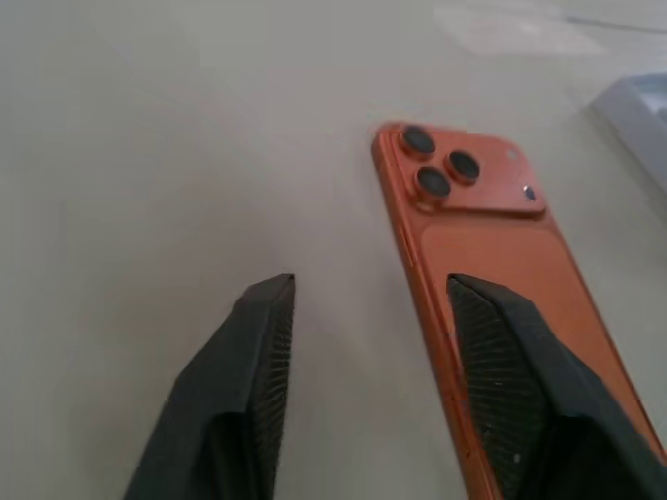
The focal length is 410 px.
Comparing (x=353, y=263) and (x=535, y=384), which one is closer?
(x=535, y=384)

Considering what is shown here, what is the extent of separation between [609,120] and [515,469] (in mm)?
262

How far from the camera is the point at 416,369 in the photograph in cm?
12.2

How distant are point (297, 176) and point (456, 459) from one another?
0.10 meters

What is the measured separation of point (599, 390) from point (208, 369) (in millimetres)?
60

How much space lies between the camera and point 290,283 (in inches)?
4.24

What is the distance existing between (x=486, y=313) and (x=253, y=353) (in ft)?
0.14

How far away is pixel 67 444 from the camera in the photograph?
0.09 meters

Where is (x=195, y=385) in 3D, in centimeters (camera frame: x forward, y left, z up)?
(6.2, 2.1, -2.0)

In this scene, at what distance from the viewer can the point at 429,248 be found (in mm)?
139

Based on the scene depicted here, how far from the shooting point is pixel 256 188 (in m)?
0.14

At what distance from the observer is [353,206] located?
5.83 inches

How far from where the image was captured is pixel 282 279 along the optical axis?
10.6 centimetres

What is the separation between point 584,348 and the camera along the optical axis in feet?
0.47

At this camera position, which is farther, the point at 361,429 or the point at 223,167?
the point at 223,167

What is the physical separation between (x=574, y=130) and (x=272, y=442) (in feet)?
0.80

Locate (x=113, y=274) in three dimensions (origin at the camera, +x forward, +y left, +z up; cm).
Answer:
(10.6, 5.8, -0.6)

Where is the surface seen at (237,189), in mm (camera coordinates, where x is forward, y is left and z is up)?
(132, 32, 20)

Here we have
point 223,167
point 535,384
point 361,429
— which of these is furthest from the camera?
point 223,167

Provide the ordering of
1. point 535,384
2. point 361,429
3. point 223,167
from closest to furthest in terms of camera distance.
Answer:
1. point 535,384
2. point 361,429
3. point 223,167

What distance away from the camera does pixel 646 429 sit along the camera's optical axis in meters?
0.14

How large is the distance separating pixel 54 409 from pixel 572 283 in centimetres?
16.8

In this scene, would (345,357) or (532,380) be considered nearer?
(532,380)
